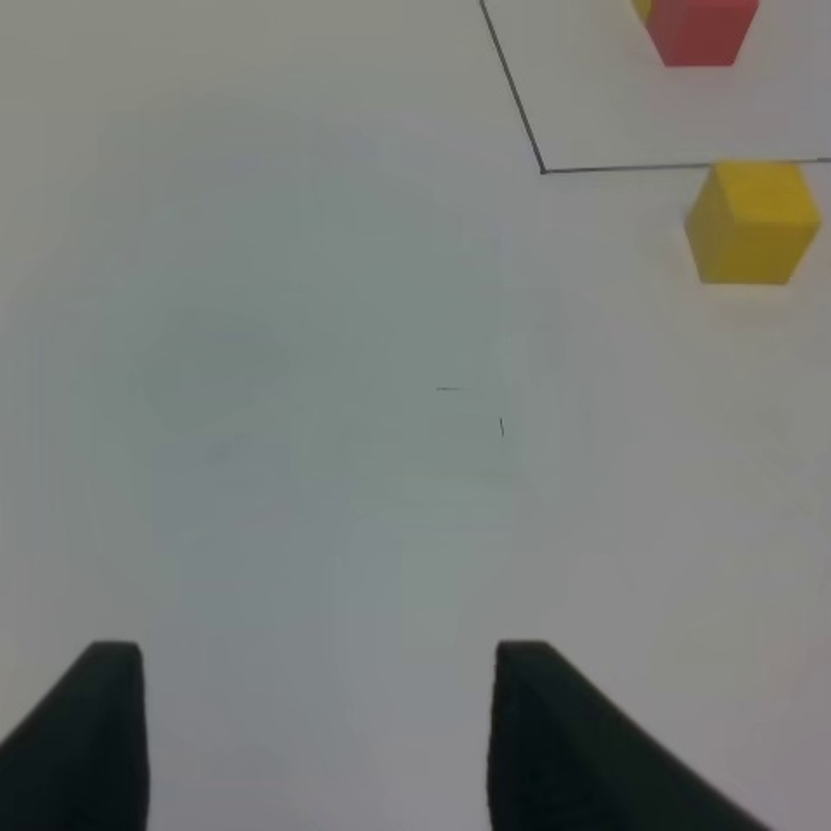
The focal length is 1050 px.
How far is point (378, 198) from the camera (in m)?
0.44
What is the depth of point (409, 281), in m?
0.40
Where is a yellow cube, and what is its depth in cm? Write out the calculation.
Position in the image: (752, 219)
Edges: (686, 224), (819, 224)
Size in the image = 819 - 686 = 133 px
Physical size ≈ 5.0 cm
Distance from the camera = focal length × physical size / size in the image = 1050 × 5.0 / 133 = 39.5 cm
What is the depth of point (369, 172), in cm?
44.8
